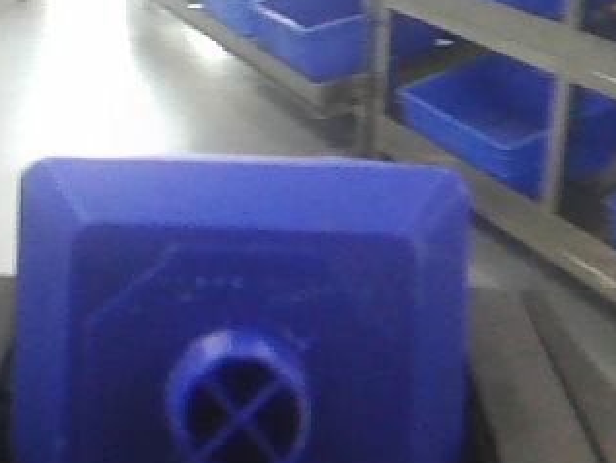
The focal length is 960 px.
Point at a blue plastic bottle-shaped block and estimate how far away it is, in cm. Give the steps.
Location: (238, 413)
Opposite edges: (12, 378), (464, 393)
Span in pixels = sqrt((464 - 12)^2 + (393 - 378)^2) = 452 px
Actual span ≈ 4.3 cm
Depth = focal length * actual span / span in pixels = 960 * 4.3 / 452 = 9.1 cm
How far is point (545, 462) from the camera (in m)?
0.08
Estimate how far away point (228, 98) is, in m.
3.07
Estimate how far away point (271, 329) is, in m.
0.09
